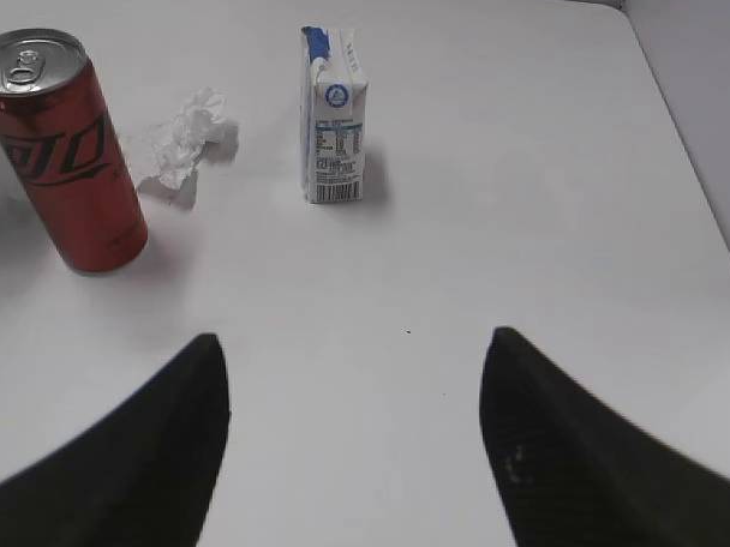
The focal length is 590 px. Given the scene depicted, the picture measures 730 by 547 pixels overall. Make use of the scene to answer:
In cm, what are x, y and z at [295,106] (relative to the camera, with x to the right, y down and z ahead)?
(-5.8, -14.1, 49.2)

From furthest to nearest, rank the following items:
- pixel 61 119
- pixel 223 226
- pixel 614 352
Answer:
pixel 223 226 > pixel 614 352 > pixel 61 119

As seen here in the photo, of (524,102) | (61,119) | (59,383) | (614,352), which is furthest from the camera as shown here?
(524,102)

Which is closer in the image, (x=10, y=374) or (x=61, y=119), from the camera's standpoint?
(x=61, y=119)

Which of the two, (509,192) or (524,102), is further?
(524,102)

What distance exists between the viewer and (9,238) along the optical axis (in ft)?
1.27

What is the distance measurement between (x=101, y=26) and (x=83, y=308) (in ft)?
1.02

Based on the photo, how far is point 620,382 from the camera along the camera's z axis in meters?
0.36

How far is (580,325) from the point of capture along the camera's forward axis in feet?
1.26

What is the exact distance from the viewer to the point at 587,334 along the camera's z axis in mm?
380

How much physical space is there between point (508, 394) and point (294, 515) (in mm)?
229

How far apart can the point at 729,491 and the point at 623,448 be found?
1.3cm

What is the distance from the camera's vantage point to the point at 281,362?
0.35 metres

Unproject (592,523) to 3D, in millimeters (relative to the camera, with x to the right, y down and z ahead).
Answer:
(27, 30, 72)

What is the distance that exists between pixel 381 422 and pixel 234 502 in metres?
0.09

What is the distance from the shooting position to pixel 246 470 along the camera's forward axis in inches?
12.27

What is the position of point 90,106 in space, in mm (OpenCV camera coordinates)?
(-136, -83, 292)

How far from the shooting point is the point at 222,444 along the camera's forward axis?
118 mm

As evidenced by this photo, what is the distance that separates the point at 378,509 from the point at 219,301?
0.516 feet

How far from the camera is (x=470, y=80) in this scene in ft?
1.75

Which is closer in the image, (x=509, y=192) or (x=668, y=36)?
(x=509, y=192)

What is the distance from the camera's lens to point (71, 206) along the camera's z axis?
1.068 ft

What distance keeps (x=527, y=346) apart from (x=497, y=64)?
49.9 centimetres
